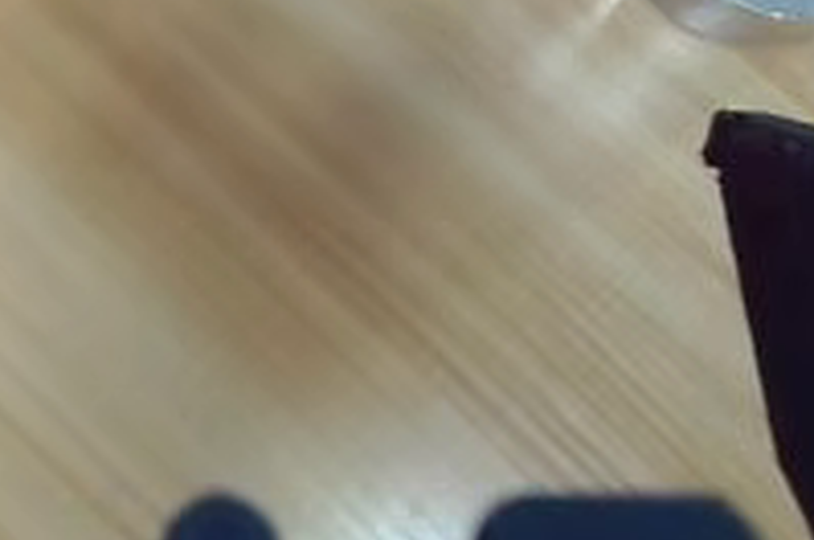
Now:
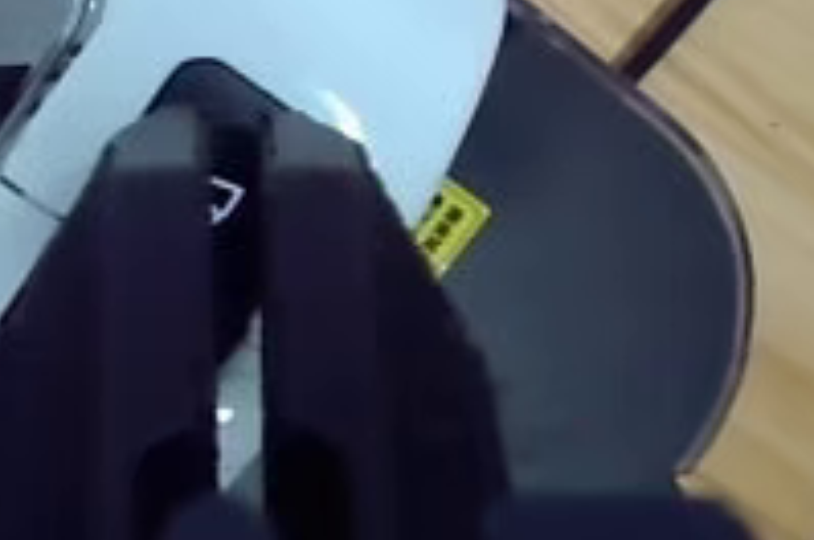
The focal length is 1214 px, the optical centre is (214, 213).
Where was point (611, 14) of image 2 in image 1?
out of view
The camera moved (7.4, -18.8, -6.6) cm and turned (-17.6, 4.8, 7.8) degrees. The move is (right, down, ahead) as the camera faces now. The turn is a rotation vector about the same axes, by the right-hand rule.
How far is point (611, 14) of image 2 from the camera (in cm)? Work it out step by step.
Match in image 1: out of view, so can't triangulate
Estimated depth: about 34.0 cm
